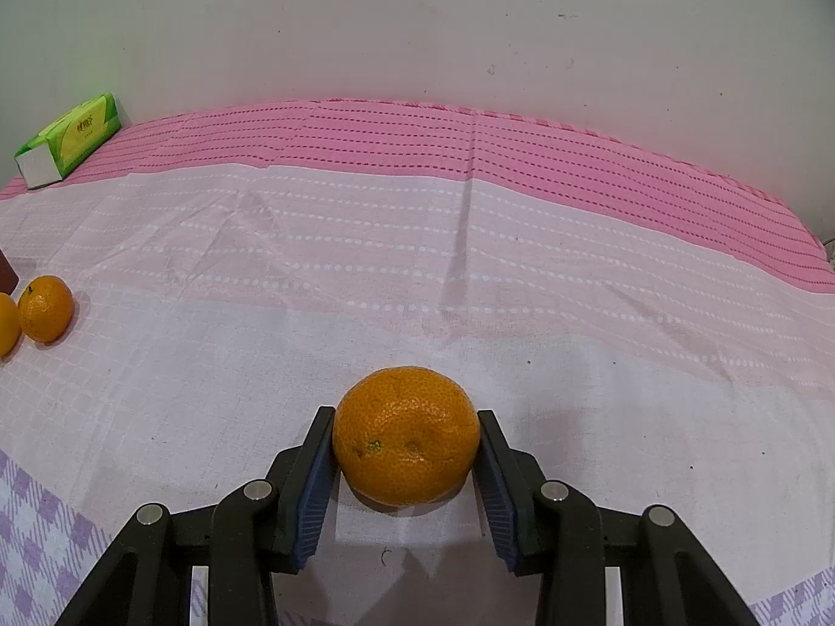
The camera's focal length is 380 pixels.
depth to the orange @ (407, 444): 93 millimeters.
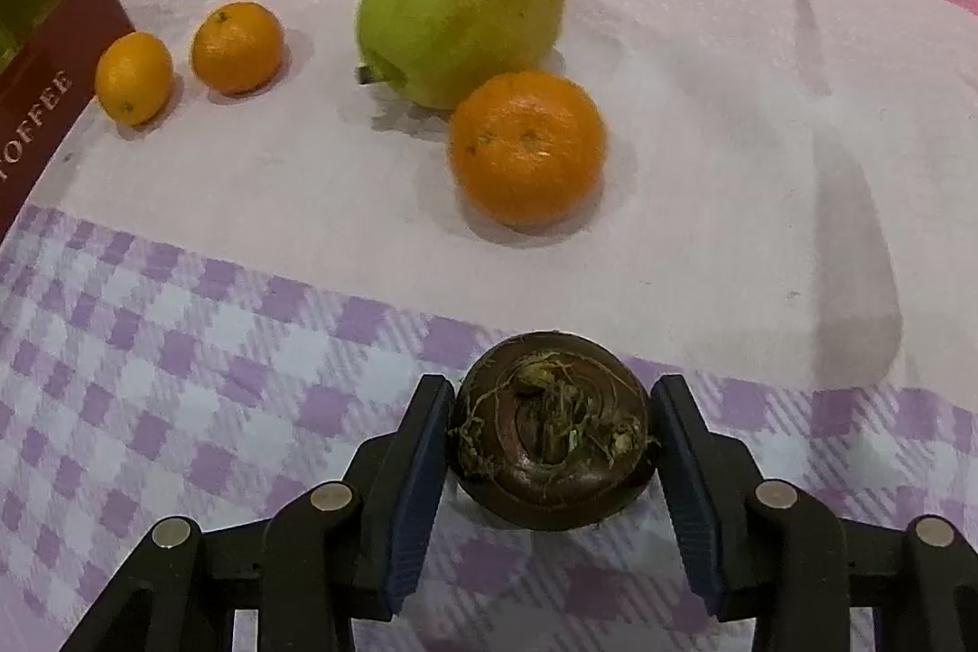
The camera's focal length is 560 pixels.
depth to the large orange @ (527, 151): 132 millimeters.
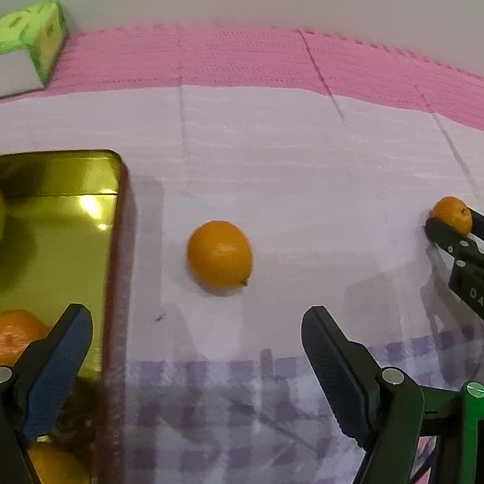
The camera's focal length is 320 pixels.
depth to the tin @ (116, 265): 151 millimeters.
